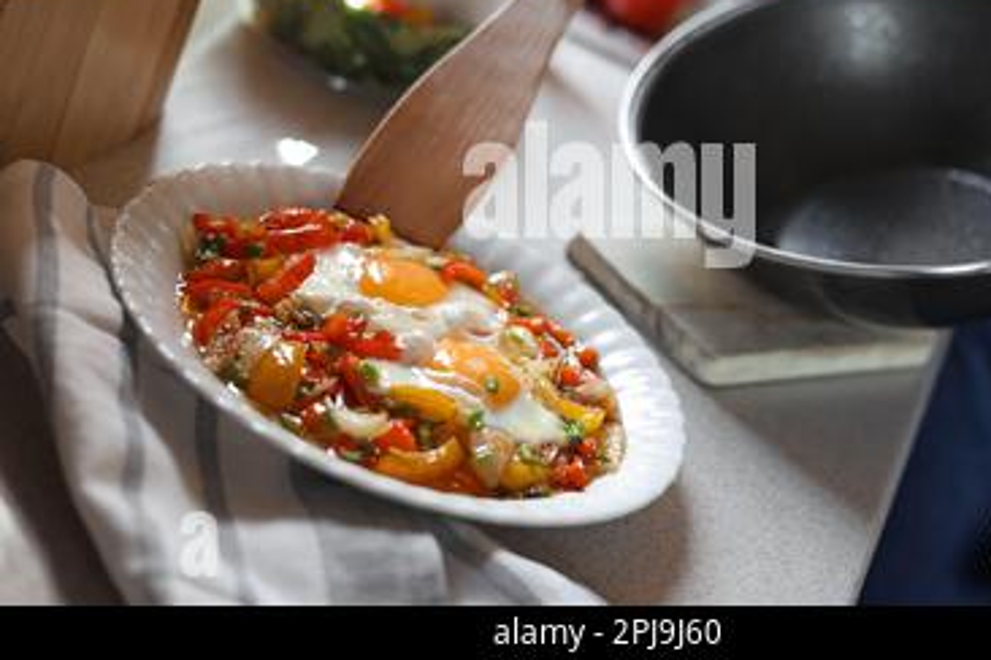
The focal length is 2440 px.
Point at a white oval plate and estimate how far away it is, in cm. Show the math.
Position in the image: (540, 279)
Edges: (117, 225), (680, 458)
Apparent span = √((680 - 117)² + (458 - 225)²) = 609 px
Real span ≈ 27.2 cm
Depth = focal length × real span / apparent span = 2440 × 27.2 / 609 = 109.0 cm
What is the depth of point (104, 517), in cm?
95.4
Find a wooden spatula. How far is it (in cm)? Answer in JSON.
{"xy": [464, 112], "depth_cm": 116.5}
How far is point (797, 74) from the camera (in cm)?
131.7
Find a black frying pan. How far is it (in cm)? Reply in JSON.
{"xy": [921, 133], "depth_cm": 133.3}
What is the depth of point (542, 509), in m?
1.014
